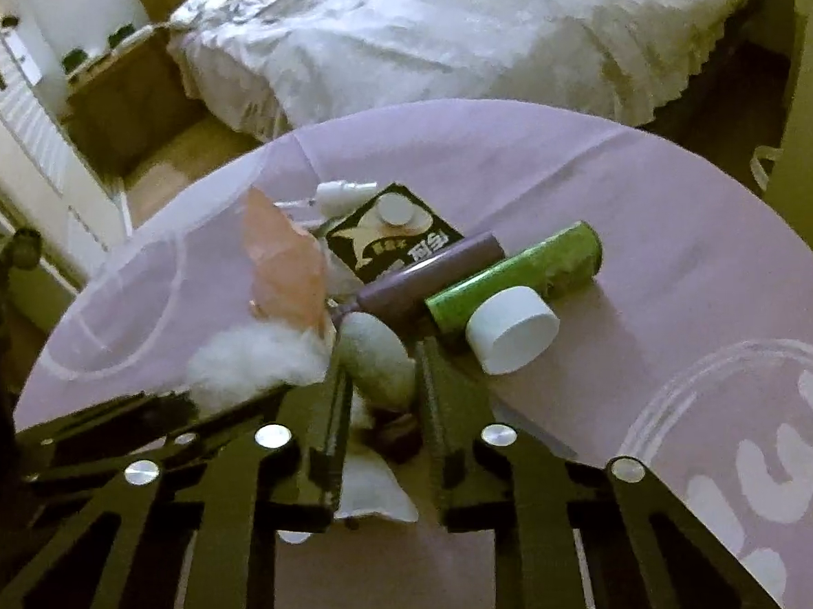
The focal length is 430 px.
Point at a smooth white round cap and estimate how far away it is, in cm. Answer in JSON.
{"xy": [514, 325], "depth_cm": 15.9}
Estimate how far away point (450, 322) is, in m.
0.174
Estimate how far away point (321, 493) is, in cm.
6.8
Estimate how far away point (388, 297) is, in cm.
18.9
